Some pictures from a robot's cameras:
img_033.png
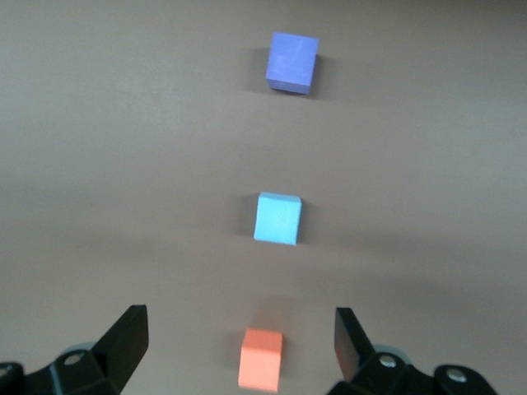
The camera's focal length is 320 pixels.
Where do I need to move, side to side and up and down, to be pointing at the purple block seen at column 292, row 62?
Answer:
0.049 m to the right and 0.207 m up in the tool frame.
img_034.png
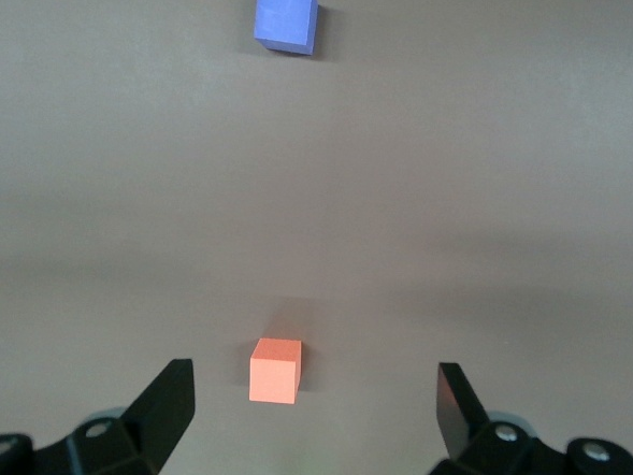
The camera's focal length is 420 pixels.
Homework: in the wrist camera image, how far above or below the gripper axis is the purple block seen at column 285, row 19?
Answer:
Approximately 0.243 m up.
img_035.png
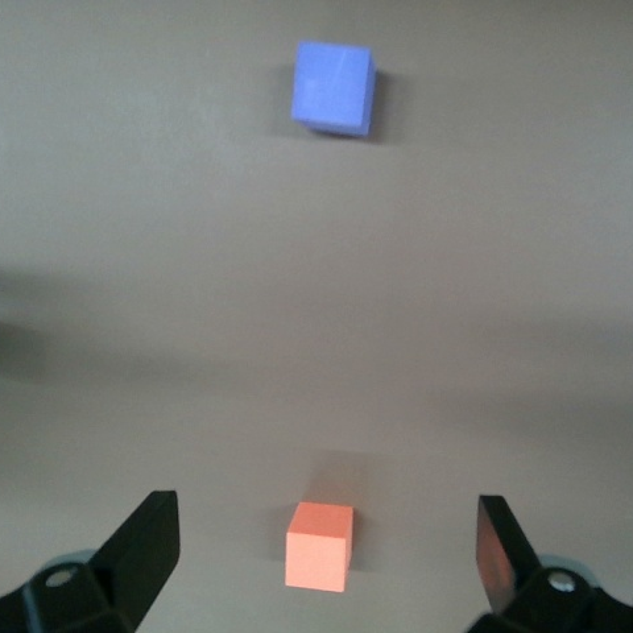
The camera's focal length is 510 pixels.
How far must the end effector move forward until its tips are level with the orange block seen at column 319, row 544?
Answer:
Roughly 0.326 m ahead of the tips.
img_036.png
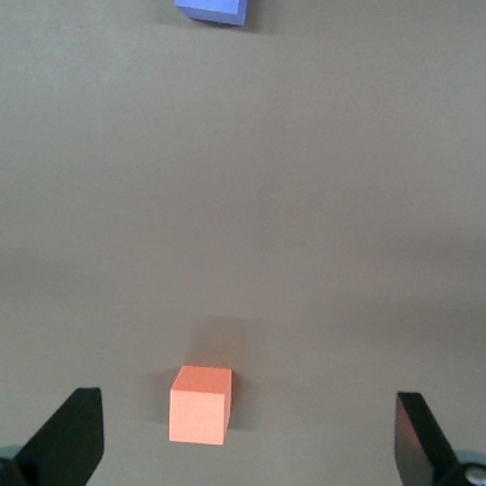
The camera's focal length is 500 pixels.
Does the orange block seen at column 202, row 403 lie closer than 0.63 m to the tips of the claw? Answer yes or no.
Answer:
Yes
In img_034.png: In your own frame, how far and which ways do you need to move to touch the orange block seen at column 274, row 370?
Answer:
Approximately 0.080 m to the left, 0.182 m down and 0.363 m forward.
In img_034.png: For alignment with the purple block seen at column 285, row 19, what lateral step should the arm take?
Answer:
0.053 m to the left to line up with the purple block seen at column 285, row 19.
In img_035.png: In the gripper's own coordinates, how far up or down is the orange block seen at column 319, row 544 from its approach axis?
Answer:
0.206 m down relative to the gripper axis.
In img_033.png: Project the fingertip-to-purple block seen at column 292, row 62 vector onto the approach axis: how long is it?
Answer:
Around 0.277 m to go.
